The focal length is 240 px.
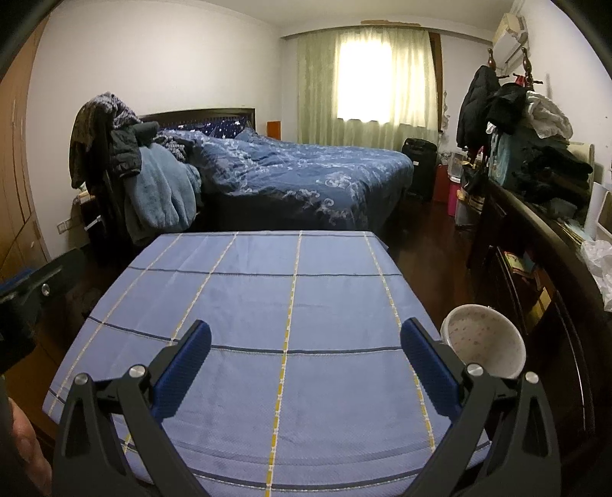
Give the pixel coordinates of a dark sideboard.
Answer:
(536, 268)

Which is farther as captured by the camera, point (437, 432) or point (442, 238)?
point (442, 238)

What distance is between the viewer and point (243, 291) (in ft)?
1.222

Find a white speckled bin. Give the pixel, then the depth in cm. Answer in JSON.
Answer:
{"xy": [483, 346], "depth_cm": 44.4}

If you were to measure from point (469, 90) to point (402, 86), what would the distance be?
1589 millimetres

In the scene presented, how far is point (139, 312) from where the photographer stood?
308 mm

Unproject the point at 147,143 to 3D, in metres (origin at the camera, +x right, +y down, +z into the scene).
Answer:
(-0.644, -0.444, 0.709)

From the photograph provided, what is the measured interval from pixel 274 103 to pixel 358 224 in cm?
329.4

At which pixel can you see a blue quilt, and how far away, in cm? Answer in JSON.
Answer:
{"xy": [306, 172], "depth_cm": 87.9}

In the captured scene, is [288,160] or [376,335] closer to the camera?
[376,335]

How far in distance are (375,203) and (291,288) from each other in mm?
685

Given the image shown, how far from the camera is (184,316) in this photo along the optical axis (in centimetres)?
31.5

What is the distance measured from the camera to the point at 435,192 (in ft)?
8.415

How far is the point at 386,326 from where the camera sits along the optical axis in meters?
0.310

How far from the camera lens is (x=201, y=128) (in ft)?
6.290

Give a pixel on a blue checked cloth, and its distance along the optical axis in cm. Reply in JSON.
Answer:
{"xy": [291, 306], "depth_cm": 34.6}

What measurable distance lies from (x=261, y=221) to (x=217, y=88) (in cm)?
246.8

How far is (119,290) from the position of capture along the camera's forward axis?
0.349 meters

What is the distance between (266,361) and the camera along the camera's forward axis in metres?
0.258

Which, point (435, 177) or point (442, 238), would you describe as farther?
point (435, 177)

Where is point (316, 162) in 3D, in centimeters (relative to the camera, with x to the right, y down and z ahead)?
(4.2, -43.9, 106.8)
